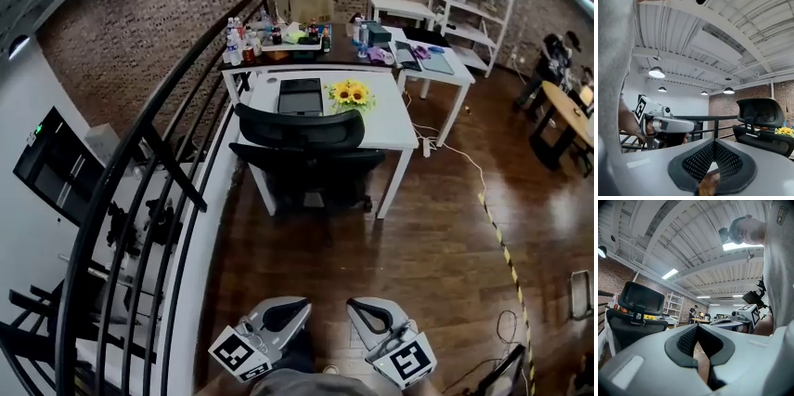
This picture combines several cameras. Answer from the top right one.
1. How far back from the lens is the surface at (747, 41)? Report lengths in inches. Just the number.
52.7
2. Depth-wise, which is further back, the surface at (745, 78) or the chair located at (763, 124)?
surface at (745, 78)
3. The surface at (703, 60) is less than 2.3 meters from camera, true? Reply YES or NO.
NO.
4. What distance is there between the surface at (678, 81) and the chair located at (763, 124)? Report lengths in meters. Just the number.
6.250
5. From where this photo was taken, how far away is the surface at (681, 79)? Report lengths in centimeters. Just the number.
467.0
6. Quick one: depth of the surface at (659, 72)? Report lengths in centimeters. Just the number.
208.9
